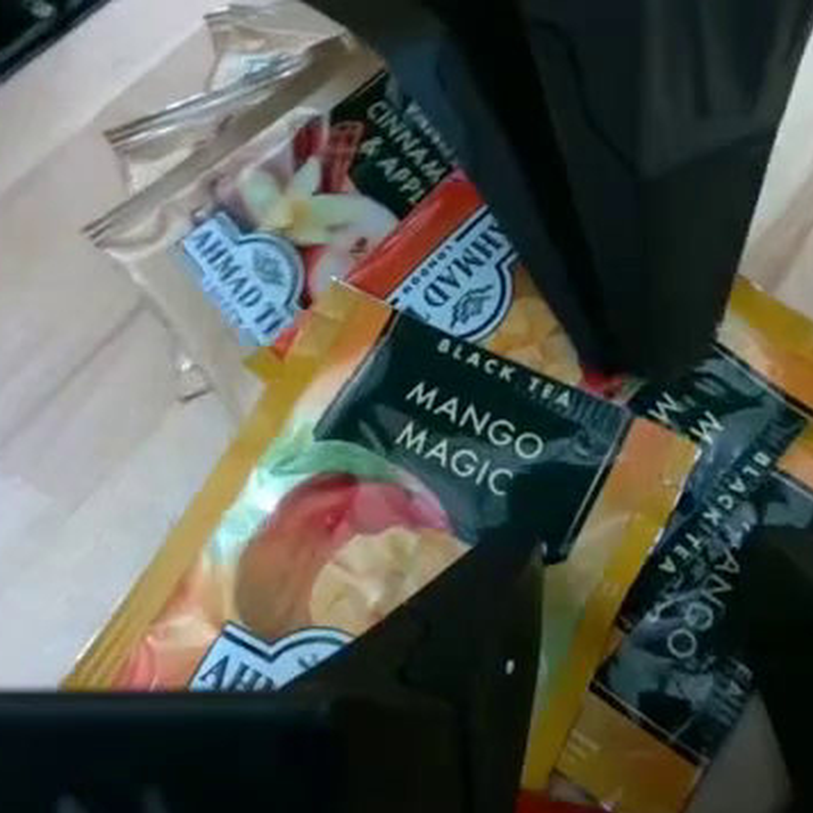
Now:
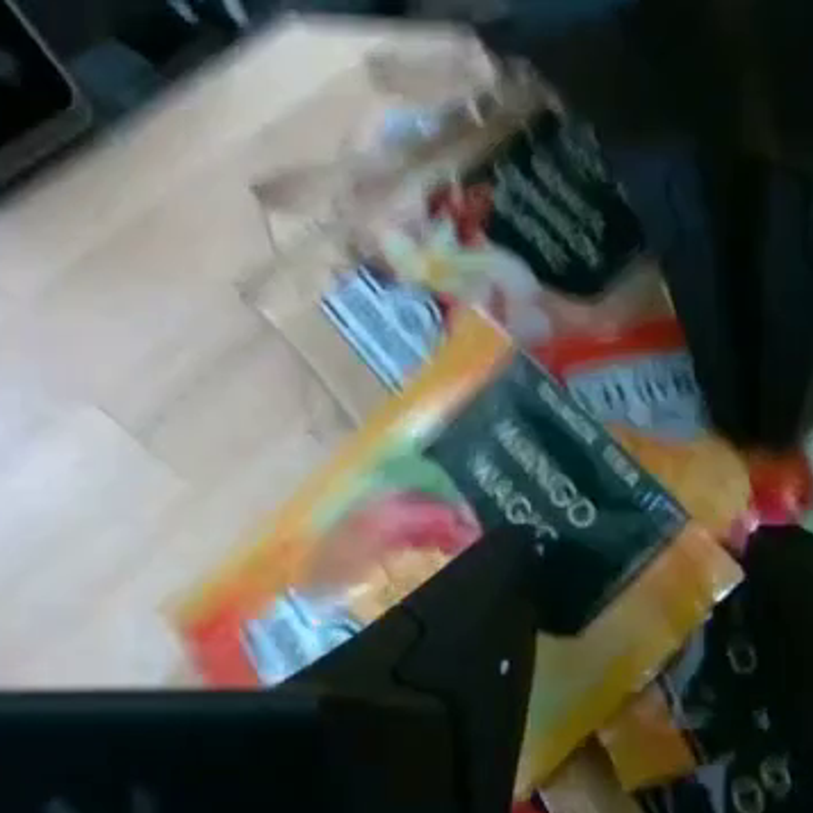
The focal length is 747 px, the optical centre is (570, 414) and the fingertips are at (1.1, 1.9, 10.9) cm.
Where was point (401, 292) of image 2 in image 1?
[261, 238]
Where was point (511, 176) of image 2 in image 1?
[384, 112]
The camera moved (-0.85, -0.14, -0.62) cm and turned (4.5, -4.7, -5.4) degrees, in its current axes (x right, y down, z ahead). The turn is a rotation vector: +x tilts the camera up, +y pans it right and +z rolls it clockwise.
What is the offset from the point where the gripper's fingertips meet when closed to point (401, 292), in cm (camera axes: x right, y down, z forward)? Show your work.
Match in image 1: (261, 238)
Lens distortion: small
Corrected for the turn = (261, 238) rotated by (-4.5, 4.7, 5.4) degrees = (349, 279)
Parallax in x = 349 - 401 = -52 px
Pixels from centre = 349 - 570 = -221 px
Depth = (focal length * move right - pixels from centre * move ahead) / parallax = (747 * (-0.85) - (-221) * (-0.62)) / (-52) = (-634.95 - 137.02) / (-52) = -771.97 / (-52) = 14.8 cm
Right of the camera = (x - centre x) * depth / focal length = (401 - 570) * 14.8 / 747 = -3.3 cm
Down from the camera = (y - centre y) * depth / focal length = (292 - 414) * 14.8 / 747 = -2.4 cm
From the fingertips = (right, down, depth) - fingertips = (-3.3, -2.4, 14.8) - (1.1, 1.9, 10.9) = (-4.4, -4.3, 3.9) cm
Would closing now pinch that exact spot? no
